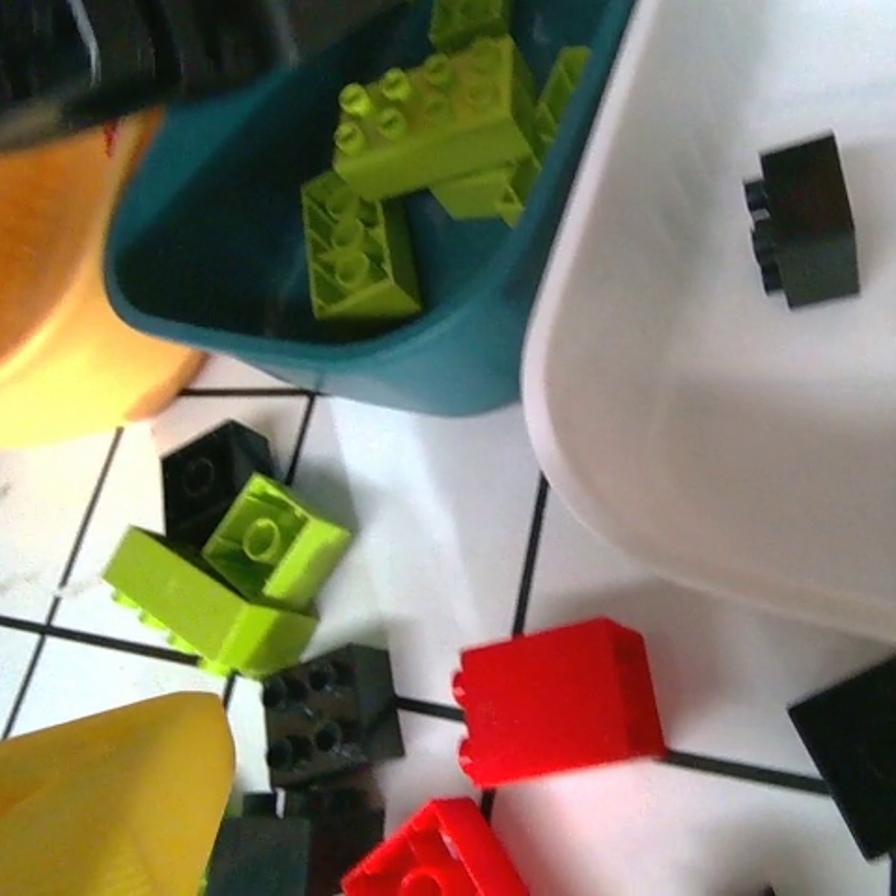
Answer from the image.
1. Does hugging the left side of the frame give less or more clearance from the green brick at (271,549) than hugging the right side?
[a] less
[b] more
[a]
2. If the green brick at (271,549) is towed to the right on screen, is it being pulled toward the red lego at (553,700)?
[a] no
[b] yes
[b]
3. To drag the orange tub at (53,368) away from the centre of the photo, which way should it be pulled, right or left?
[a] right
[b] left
[b]
